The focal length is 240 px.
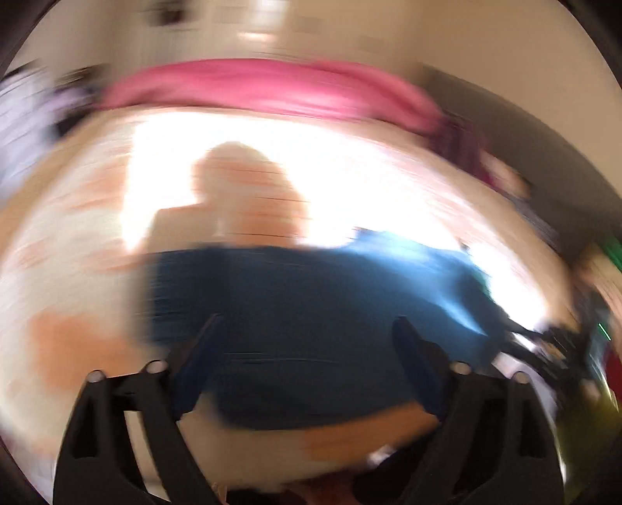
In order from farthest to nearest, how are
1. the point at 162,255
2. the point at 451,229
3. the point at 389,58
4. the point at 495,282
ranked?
the point at 389,58, the point at 451,229, the point at 495,282, the point at 162,255

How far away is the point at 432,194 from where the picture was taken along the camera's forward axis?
0.530 metres

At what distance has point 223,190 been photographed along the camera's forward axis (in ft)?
1.083

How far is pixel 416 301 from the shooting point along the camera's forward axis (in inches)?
10.50

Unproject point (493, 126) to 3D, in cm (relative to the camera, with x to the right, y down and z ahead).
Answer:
(126.0, -88.8, 107.6)

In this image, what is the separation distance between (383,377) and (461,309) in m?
0.169

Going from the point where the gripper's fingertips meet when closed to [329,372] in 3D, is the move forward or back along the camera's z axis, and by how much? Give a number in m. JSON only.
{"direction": "forward", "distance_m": 0.055}

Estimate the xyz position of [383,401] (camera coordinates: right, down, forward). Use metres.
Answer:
(0.068, 0.134, 0.182)

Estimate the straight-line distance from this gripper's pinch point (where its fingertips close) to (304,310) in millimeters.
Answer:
88

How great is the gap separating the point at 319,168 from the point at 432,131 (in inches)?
42.57

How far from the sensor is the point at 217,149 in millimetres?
417

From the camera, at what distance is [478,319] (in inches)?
10.67

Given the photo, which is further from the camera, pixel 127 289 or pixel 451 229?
pixel 451 229

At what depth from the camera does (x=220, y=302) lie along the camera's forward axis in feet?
0.636

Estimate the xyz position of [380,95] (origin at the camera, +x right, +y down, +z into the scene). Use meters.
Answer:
(0.380, -0.856, 1.025)

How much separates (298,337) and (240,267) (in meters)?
0.088

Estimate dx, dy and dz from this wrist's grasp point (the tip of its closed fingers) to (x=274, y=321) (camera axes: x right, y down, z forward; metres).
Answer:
(-0.029, 0.021, 0.068)

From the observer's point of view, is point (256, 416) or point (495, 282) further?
point (495, 282)

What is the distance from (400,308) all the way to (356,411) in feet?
0.418

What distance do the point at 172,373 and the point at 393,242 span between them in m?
0.320

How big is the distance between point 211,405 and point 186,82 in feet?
2.934

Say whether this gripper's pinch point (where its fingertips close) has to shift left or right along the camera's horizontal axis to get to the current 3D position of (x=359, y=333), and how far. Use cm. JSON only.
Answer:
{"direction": "right", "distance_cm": 4.9}

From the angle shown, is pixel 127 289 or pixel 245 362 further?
pixel 127 289

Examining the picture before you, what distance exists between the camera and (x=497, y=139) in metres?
1.070

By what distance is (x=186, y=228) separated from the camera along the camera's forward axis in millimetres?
265

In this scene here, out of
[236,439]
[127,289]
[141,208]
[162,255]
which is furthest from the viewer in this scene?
[141,208]

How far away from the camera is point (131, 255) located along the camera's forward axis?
0.214 m
